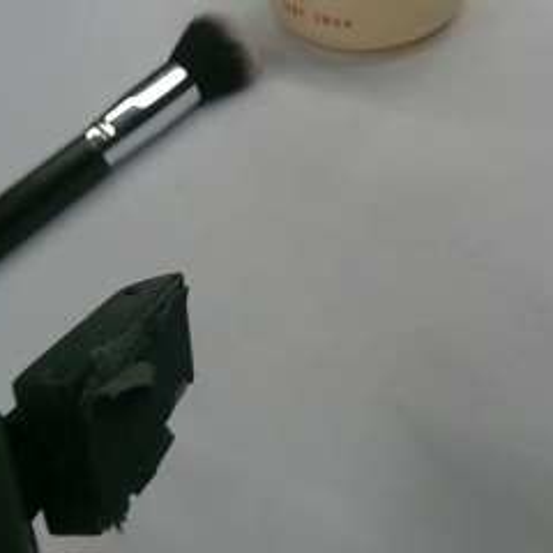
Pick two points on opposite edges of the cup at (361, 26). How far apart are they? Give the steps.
Actual span: about 7.5 cm
Edges: (284, 26), (443, 26)
Span in the image = 443 - 284 = 159 px
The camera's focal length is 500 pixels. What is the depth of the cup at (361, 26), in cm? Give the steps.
Depth = focal length * actual span / span in the image = 500 * 7.5 / 159 = 23.6 cm
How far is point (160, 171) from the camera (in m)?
0.211
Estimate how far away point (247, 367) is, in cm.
16.3
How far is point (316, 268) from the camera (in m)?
0.181
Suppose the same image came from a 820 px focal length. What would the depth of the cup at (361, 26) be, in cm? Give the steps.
Depth = focal length * actual span / span in the image = 820 * 7.5 / 159 = 38.7 cm
